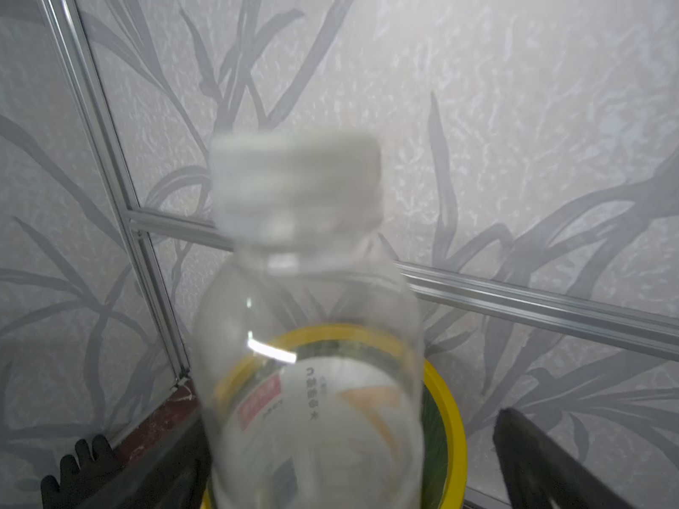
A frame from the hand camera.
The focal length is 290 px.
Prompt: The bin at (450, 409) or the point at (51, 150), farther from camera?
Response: The point at (51, 150).

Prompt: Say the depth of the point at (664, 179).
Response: ~256 mm.

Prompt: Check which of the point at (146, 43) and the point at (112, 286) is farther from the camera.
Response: The point at (112, 286).

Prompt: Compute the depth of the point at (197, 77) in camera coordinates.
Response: ~422 mm.

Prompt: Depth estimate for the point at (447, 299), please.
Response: ~357 mm.

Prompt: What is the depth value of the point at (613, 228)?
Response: ~287 mm.

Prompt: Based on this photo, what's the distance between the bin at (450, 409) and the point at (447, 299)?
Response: ~118 mm.

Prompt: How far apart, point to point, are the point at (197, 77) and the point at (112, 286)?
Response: ~434 mm.

